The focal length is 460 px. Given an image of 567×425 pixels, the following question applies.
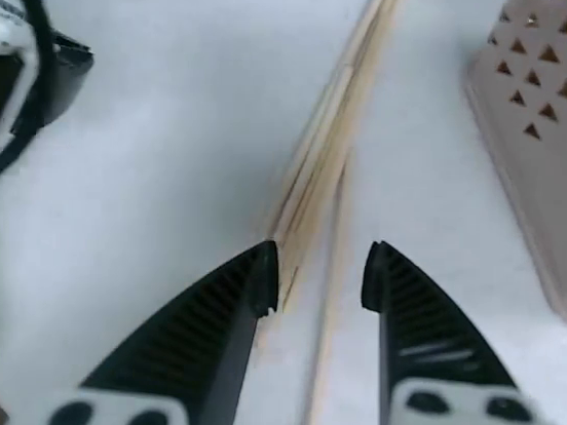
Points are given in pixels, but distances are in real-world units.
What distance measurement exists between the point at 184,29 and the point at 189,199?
9.9 centimetres

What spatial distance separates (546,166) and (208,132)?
15.5 centimetres

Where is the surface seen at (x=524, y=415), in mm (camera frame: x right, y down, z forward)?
(39, 33, 74)

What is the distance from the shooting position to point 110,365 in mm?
89

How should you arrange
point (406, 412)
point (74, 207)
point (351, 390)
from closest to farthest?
point (406, 412), point (351, 390), point (74, 207)

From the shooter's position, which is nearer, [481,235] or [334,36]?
[481,235]

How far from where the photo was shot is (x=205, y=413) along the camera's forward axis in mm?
80

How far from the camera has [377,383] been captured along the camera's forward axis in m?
0.194

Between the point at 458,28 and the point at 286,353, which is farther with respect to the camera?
the point at 458,28

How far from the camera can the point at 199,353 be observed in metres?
0.093

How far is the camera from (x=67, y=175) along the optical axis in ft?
0.763

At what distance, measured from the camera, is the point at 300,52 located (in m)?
0.244

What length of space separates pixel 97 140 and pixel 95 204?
1.35 inches

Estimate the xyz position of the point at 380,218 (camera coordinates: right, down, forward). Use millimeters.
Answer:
(46, 3, 215)

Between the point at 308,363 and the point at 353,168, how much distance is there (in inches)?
3.63

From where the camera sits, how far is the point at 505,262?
0.205m

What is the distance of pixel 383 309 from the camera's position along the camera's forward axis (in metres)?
0.108
